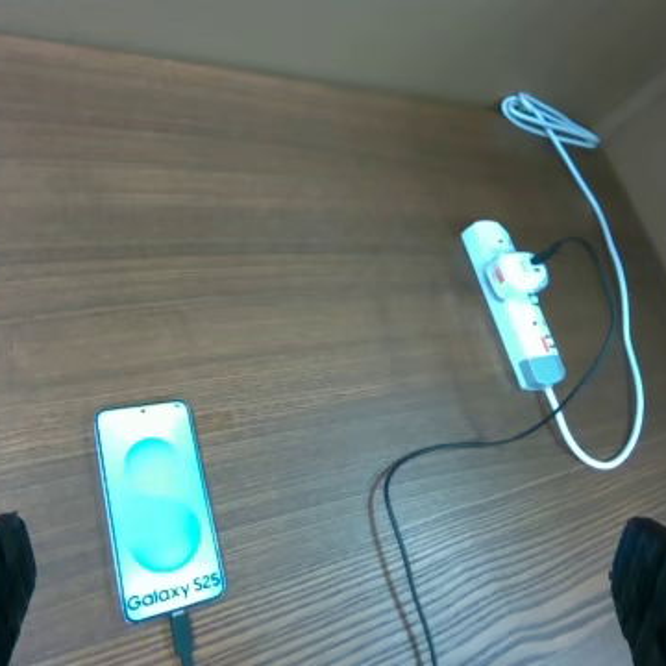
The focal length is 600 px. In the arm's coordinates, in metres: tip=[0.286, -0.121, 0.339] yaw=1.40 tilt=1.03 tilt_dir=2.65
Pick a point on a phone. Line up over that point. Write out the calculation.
Phone: at (169, 565)
Where the gripper would land: (70, 623)
Gap right in the picture ≈ 0.057 m
Gap up in the picture ≈ 0.038 m
Picture right, in the arm's axes = (cos(yaw), sin(yaw)) = (cos(1.40), sin(1.40)) = (0.170, 0.985)
Picture up, in the arm's axes = (-sin(yaw), cos(yaw)) = (-0.985, 0.170)
Move = gap right × picture right + gap up × picture up = 0.057 × (0.170, 0.985) + 0.038 × (-0.985, 0.170) = (-0.028, 0.063) m
Target = tip + move = (0.286, -0.121) + (-0.028, 0.063) = (0.258, -0.058) m
Length of the move = √((-0.028)² + 0.063²) = 0.069 m
Lined up to begin with (within 0.02 m)? 0.069 ≥ 0.02, so no
